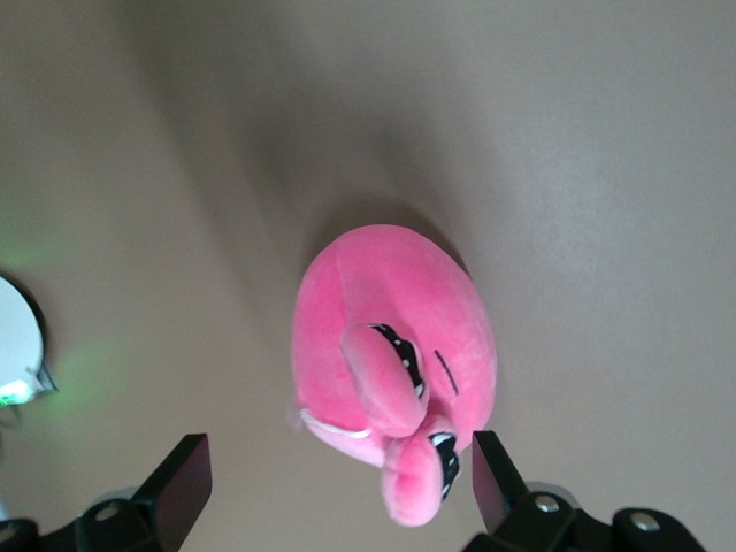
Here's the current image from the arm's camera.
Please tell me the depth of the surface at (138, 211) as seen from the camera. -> Approximately 45.1 cm.
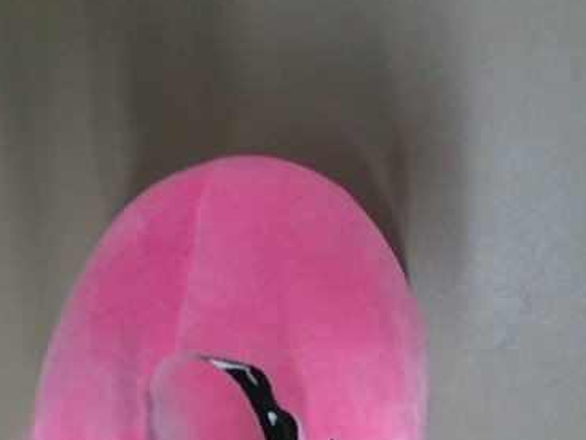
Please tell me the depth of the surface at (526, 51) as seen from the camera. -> Approximately 27.4 cm.
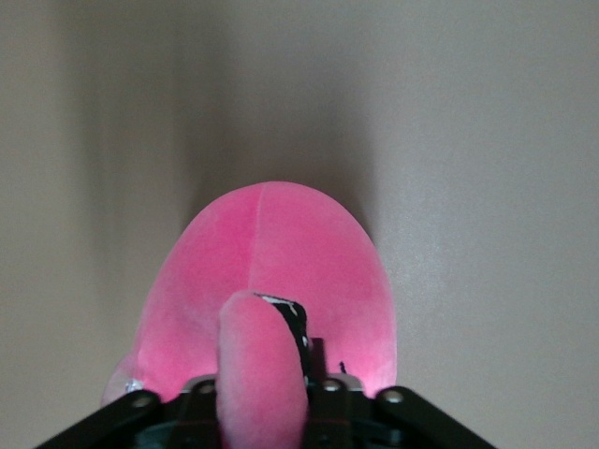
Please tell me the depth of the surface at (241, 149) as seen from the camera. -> Approximately 27.6 cm.
